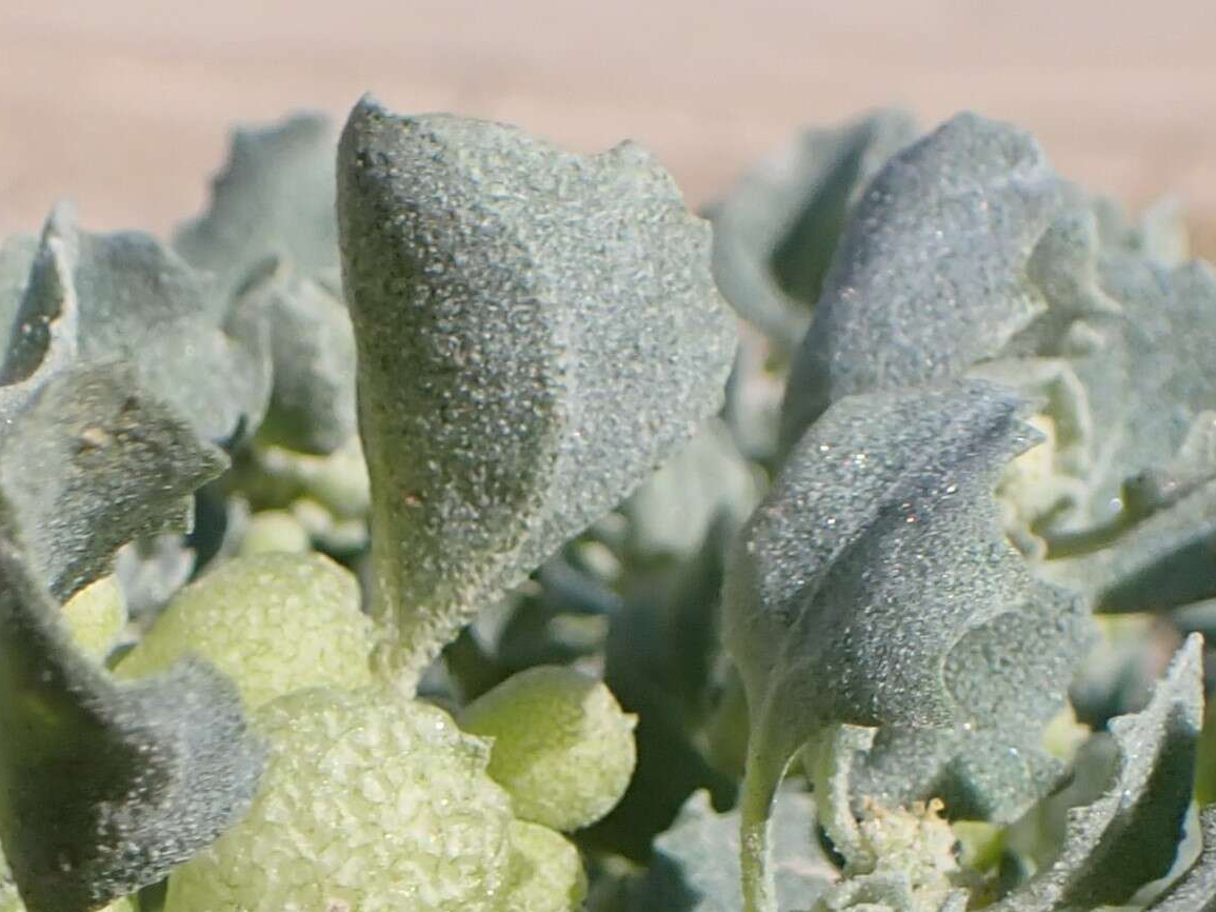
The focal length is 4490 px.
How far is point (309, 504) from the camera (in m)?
0.160
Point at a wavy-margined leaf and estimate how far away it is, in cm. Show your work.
Location: (513, 351)
Edge pixels: (412, 675), (542, 144)
Span in pixels = √((542 - 412)² + (675 - 144)²) = 547 px
Real span ≈ 1.5 cm
Distance = focal length · real span / span in pixels = 4490 · 1.5 / 547 = 12.3 cm
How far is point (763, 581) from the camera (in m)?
0.123
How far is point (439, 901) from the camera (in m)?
0.117
